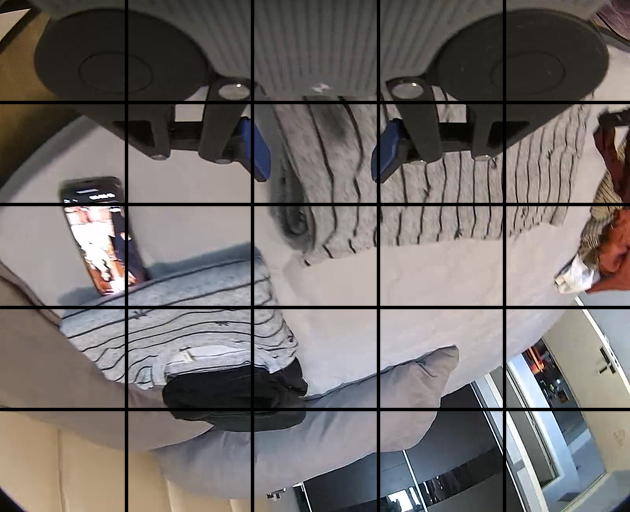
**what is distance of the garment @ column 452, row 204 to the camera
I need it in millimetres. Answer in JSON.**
{"result_mm": 306}

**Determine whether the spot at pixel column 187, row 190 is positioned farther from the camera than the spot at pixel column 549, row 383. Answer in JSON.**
{"result": false}

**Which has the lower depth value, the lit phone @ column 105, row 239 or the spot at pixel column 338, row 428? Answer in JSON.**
{"result": "lit phone @ column 105, row 239"}

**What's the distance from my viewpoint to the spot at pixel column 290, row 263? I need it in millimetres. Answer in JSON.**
{"result_mm": 350}

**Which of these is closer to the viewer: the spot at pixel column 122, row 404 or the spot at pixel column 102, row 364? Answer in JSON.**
{"result": "spot at pixel column 102, row 364"}

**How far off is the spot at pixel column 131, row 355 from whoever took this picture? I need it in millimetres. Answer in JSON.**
{"result_mm": 331}

